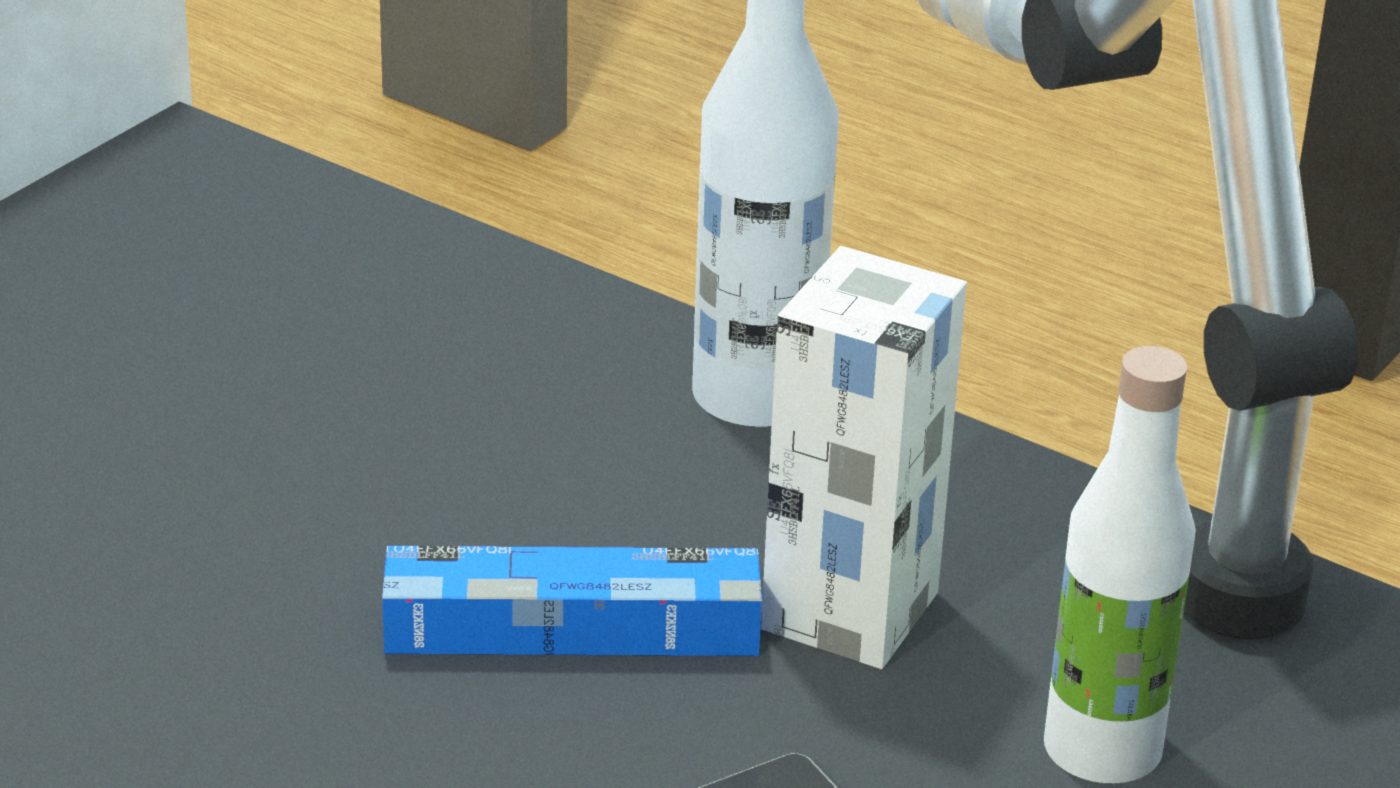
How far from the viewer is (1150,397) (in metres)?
1.44

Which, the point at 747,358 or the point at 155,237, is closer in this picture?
the point at 747,358

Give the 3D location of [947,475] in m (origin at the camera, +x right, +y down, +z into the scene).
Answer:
(0.129, 0.043, 1.629)

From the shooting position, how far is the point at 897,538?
157.9 centimetres

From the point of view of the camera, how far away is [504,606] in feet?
5.26

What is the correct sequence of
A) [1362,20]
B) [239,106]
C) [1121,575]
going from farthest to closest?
[239,106], [1362,20], [1121,575]

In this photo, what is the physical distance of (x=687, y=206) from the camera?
3310 millimetres

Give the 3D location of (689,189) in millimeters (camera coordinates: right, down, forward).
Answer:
(-11, -219, 3339)

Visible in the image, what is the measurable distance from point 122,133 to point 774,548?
665 mm

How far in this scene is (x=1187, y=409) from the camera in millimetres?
3020

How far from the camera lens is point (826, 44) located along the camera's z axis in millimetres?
3625

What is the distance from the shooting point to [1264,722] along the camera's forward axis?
159.5 centimetres

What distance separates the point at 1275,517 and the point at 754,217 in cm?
33.0

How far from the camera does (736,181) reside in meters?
1.72

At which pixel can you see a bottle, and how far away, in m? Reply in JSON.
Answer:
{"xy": [1124, 586], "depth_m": 1.483}

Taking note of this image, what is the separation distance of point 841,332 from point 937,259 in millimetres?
1727

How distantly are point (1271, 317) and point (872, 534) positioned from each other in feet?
0.75

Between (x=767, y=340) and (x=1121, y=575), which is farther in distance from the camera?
(x=767, y=340)
